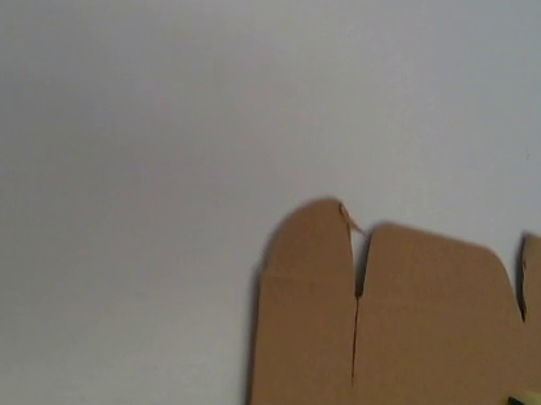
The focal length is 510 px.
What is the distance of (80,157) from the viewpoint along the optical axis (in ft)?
0.468

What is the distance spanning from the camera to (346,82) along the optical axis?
0.676 feet

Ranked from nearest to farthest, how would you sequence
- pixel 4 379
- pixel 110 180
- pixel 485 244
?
pixel 4 379 < pixel 110 180 < pixel 485 244

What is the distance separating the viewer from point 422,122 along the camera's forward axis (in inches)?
8.98

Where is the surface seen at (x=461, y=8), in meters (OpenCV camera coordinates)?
(0.091, -0.092, 0.256)

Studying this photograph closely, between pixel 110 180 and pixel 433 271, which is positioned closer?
pixel 110 180

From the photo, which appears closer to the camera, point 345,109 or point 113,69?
point 113,69

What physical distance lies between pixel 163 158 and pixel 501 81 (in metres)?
0.188

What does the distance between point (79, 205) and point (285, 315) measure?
3.03 inches

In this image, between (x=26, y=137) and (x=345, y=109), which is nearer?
(x=26, y=137)

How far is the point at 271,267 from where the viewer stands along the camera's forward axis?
173 mm

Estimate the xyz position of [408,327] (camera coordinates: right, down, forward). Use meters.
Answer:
(0.054, 0.049, 0.205)

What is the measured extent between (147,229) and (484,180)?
6.59 inches

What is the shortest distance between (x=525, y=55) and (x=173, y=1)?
0.202m

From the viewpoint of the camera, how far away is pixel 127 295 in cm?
14.4

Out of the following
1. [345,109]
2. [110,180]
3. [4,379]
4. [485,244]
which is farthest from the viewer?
[485,244]

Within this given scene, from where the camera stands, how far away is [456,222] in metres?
0.231

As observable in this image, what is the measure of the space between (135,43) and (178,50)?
14 millimetres

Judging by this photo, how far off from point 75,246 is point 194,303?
0.040 metres

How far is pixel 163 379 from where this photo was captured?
0.480 ft

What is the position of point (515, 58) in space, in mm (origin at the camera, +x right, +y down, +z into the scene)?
(125, -74, 276)

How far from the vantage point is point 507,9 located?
0.279 m

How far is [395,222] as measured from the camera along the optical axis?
21.0 cm
